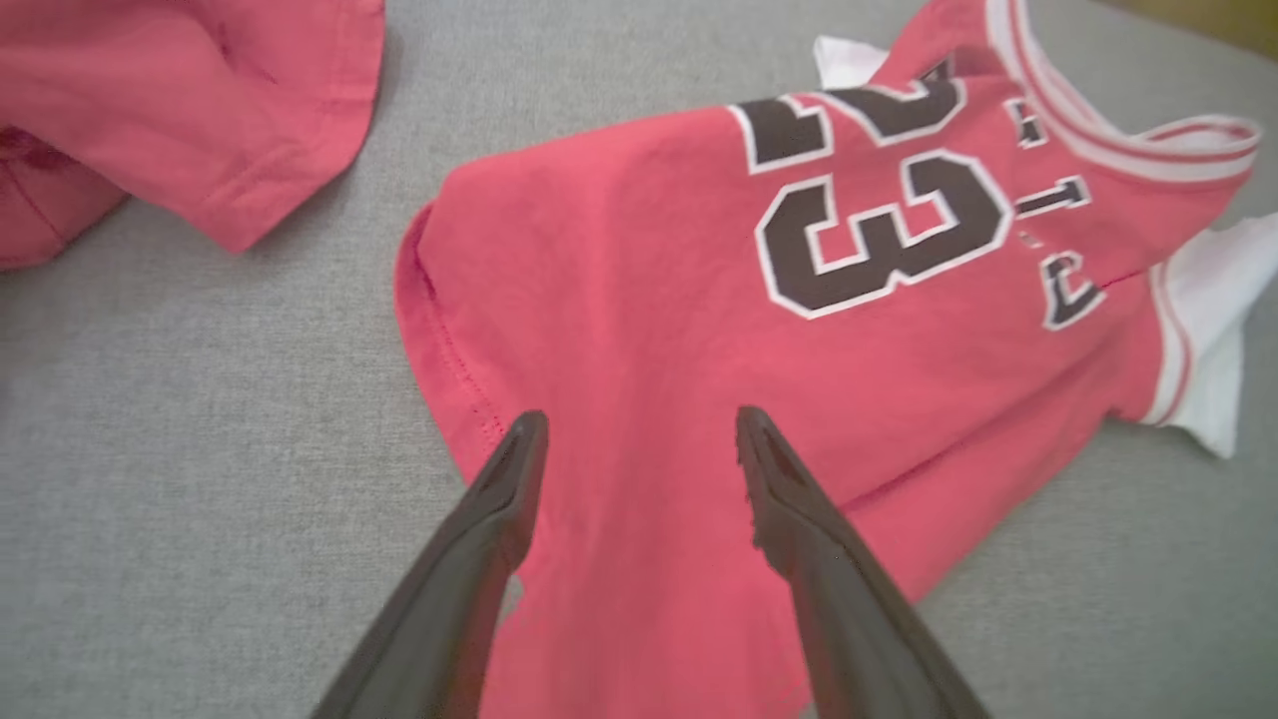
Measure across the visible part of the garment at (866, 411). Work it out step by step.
Physical span: about 16.3 cm
Opposite edges: (757, 100), (929, 588)
Span in the image = sqrt((929 - 757)^2 + (588 - 100)^2) = 517 px
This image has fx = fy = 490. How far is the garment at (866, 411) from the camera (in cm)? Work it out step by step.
Distance = focal length * physical span / span in the image = 490 * 16.3 / 517 = 15.4 cm
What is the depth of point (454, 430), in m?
0.154
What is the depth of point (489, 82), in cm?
20.4
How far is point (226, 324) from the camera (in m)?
0.158
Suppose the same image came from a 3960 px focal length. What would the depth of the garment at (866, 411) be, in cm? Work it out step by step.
Distance = focal length * physical span / span in the image = 3960 * 16.3 / 517 = 124.9 cm
